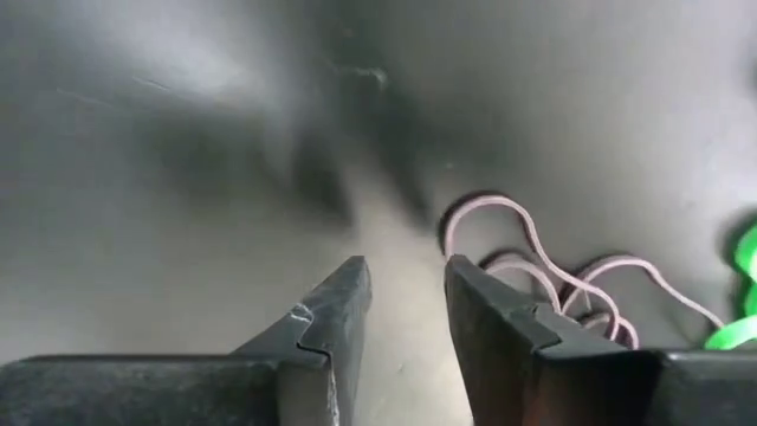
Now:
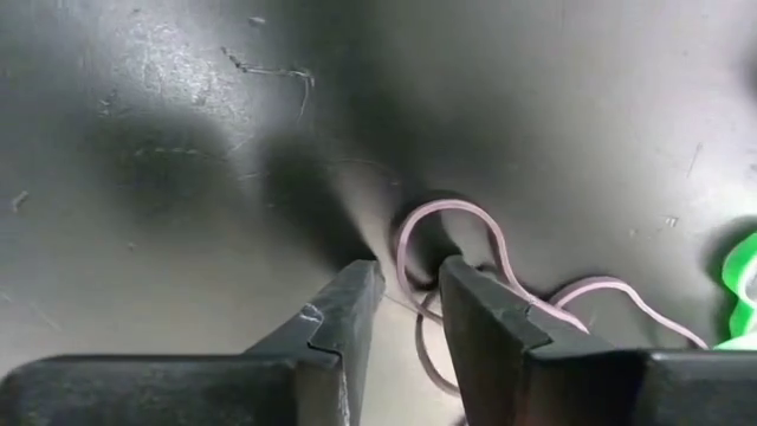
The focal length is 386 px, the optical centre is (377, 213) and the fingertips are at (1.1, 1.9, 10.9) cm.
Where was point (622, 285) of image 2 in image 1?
[644, 263]
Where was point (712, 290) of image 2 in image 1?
[727, 271]
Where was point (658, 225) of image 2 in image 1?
[673, 211]
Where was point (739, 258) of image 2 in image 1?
[751, 243]
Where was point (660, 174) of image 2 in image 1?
[675, 164]
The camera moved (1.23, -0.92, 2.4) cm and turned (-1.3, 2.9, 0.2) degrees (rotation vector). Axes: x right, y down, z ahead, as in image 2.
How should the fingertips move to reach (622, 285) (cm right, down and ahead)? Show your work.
Same point in image 1: (644, 263)
Lens distortion: small
With the camera's turn undone = (644, 263) rotated by (1.3, -2.9, -0.2) degrees = (616, 252)
Parallax in y = 252 - 285 = -33 px
Pixels from centre = 252 - 213 = 39 px
Depth = (focal length · move down - pixels from centre · move ahead) / parallax = (386 · (-0.92) - 39 · 2.4) / (-33) = (-355.12 - 93.6) / (-33) = -448.72 / (-33) = 13.6 cm
Right of the camera ≈ 8.8 cm
Down from the camera ≈ 2.6 cm
From the fingertips = (right, down, depth) - fingertips = (8.8, 2.6, 13.6) - (1.1, 1.9, 10.9) = (7.7, 0.7, 2.7) cm
Between the fingers? no
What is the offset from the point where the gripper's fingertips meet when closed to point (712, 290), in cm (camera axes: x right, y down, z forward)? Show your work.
Same point in image 1: (727, 271)
Lens distortion: small
With the camera's turn undone = (727, 271) rotated by (1.3, -2.9, -0.2) degrees = (692, 259)
Parallax in y = 259 - 290 = -31 px
Pixels from centre = 259 - 213 = 46 px
Depth = (focal length · move down - pixels from centre · move ahead) / parallax = (386 · (-0.92) - 46 · 2.4) / (-31) = (-355.12 - 110.4) / (-31) = -465.52 / (-31) = 15.0 cm
Right of the camera ≈ 13.2 cm
Down from the camera ≈ 3.0 cm
From the fingertips = (right, down, depth) - fingertips = (13.2, 3.0, 15.0) - (1.1, 1.9, 10.9) = (12.1, 1.1, 4.1) cm
Between the fingers? no
